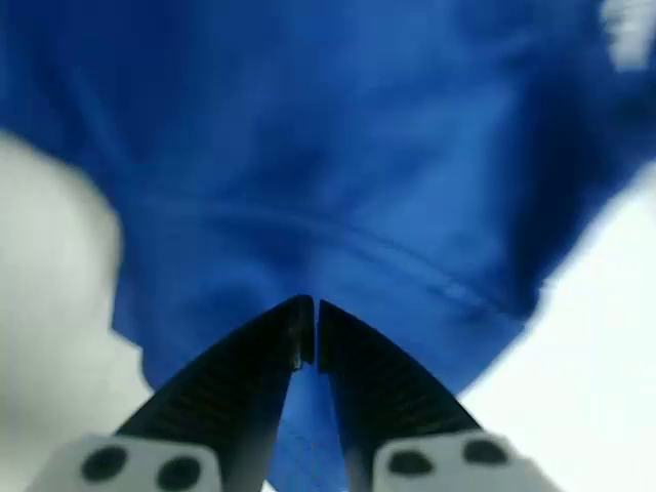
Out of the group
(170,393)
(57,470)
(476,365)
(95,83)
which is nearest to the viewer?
(57,470)

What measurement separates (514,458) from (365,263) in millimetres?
90

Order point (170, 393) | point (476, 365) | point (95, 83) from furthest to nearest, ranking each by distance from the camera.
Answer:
1. point (476, 365)
2. point (95, 83)
3. point (170, 393)

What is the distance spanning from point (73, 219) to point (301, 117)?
7.8cm

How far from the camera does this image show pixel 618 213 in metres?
0.160

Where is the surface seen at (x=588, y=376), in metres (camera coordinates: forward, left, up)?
(0.172, -0.093, -0.048)

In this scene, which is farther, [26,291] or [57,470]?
[26,291]

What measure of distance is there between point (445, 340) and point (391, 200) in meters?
0.054

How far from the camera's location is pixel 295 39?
0.459 feet

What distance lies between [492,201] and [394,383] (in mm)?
83

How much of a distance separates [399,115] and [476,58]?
1.15 inches

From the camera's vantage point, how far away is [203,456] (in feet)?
0.237

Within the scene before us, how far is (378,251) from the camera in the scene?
0.157 meters

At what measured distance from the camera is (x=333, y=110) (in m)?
0.147

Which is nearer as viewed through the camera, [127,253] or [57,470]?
[57,470]

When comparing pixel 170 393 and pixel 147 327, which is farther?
pixel 147 327

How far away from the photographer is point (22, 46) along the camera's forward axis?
132mm

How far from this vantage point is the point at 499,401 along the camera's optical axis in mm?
172

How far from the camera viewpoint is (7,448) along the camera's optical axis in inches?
6.31

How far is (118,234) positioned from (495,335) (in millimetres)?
132

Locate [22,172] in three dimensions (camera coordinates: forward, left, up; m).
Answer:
(0.141, 0.097, 0.022)

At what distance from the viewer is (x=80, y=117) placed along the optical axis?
0.457ft

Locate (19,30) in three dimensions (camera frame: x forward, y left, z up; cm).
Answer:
(13.1, 9.1, 6.2)
